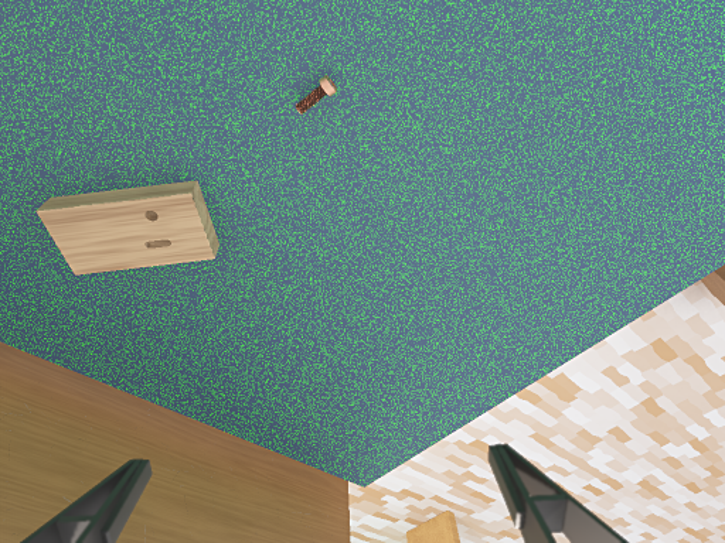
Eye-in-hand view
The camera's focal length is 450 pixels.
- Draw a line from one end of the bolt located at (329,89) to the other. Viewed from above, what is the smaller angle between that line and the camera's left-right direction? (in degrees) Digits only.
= 36
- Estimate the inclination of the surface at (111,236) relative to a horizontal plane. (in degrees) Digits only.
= 0
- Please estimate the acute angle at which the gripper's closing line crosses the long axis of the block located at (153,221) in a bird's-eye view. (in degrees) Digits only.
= 5
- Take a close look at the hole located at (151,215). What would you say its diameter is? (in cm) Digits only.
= 1.1
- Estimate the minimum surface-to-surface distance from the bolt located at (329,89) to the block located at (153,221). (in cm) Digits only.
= 11.8
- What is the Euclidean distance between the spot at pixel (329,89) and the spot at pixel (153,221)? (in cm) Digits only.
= 19.8
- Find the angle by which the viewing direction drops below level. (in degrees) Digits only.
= 53
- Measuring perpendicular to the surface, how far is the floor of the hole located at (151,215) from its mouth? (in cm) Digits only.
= 0.9
